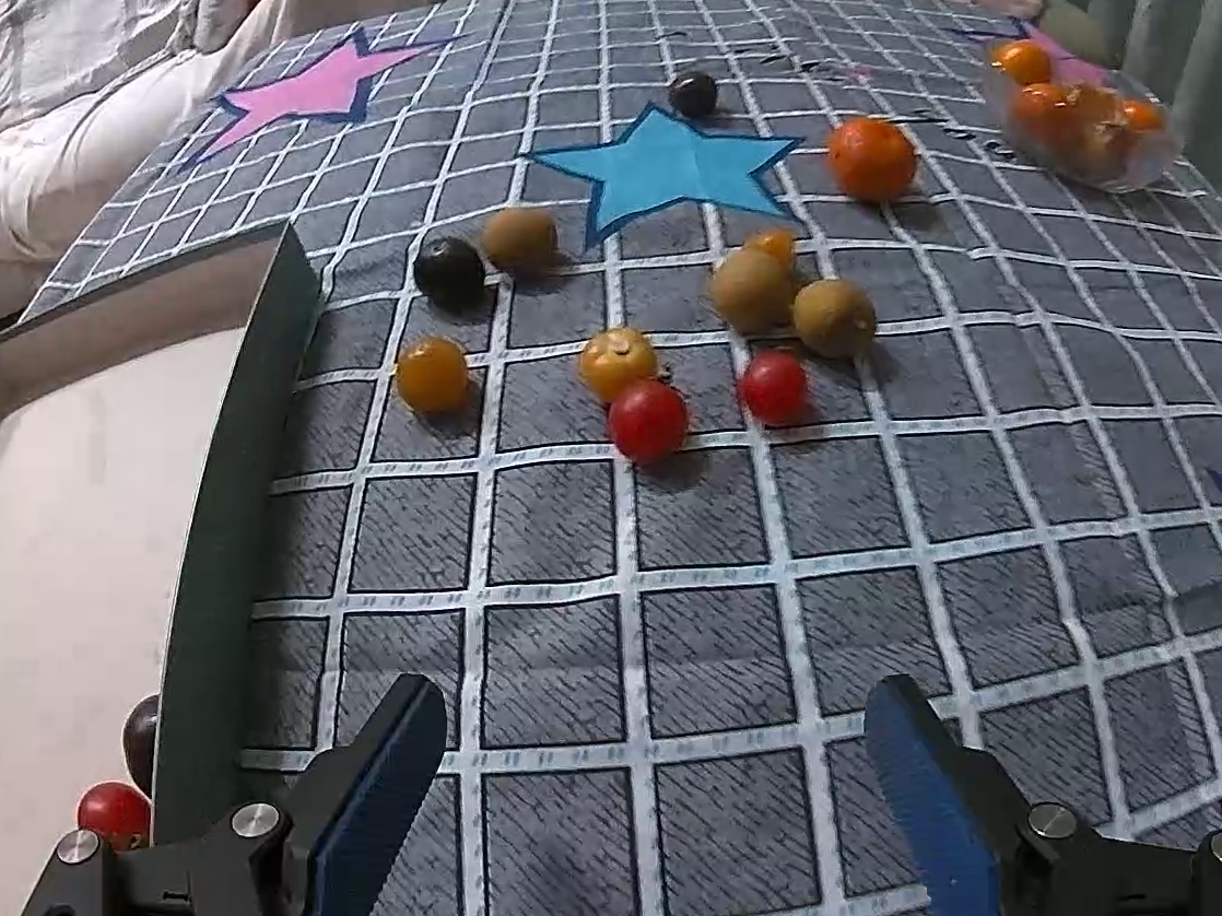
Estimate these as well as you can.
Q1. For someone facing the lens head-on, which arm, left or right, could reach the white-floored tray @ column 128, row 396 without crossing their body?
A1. right

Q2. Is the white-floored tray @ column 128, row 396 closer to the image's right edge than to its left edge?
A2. no

